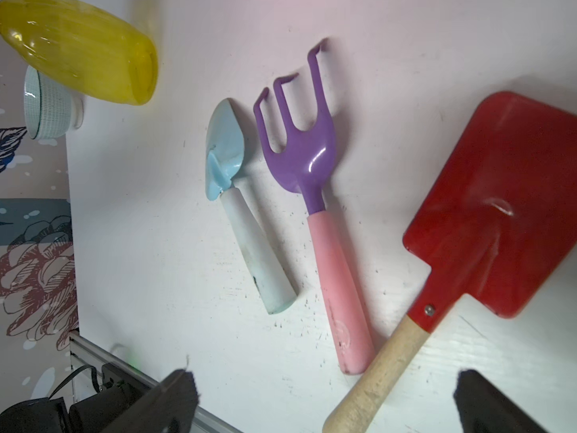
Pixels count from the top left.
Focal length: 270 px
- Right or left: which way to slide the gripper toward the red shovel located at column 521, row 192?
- right
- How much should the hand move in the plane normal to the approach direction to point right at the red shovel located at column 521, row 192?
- right: 3.6 in, then up: 1.8 in
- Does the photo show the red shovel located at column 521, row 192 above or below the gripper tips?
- above
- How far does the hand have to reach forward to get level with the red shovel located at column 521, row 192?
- 2.3 in
